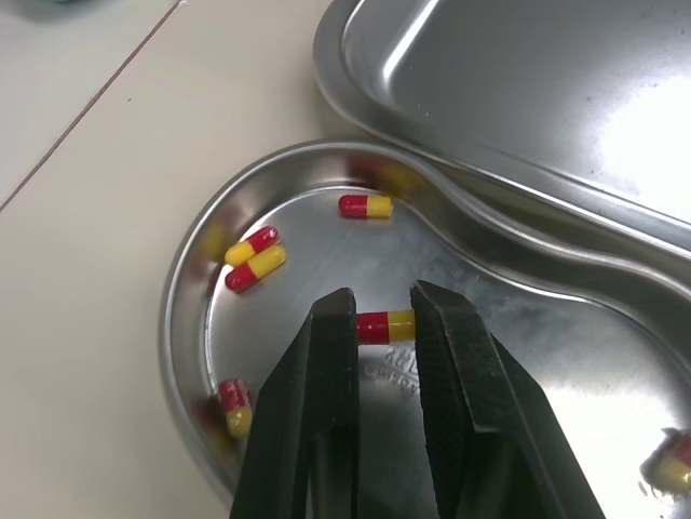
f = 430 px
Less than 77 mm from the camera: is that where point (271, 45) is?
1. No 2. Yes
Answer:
1. No
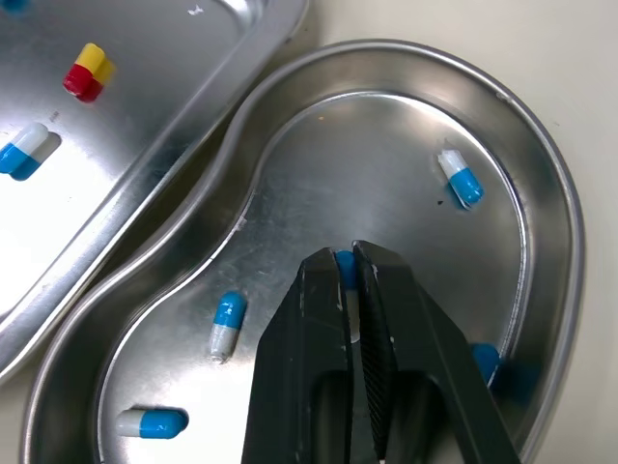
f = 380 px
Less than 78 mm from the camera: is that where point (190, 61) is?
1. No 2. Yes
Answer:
1. No
